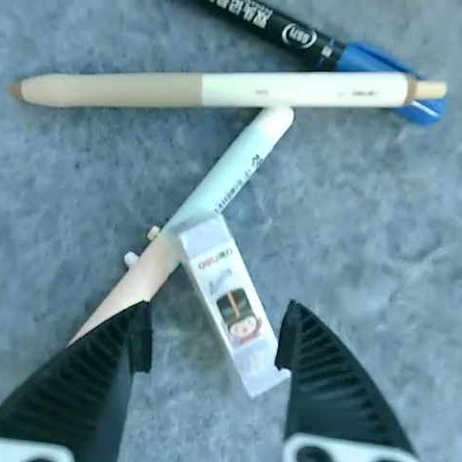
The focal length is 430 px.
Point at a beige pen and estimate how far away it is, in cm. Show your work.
Location: (212, 89)
Edge pixels: (11, 90), (446, 90)
Apparent size = 446 - 11 = 435 px
Actual size ≈ 14.6 cm
Depth = focal length * actual size / apparent size = 430 * 14.6 / 435 = 14.4 cm
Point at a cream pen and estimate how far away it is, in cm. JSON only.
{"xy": [197, 207], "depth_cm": 14.7}
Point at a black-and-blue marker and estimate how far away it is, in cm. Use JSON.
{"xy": [327, 38], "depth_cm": 14.8}
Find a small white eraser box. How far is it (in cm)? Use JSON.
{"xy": [236, 318], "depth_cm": 14.0}
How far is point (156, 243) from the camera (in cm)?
15.0
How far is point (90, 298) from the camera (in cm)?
15.6
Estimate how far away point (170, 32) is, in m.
0.159
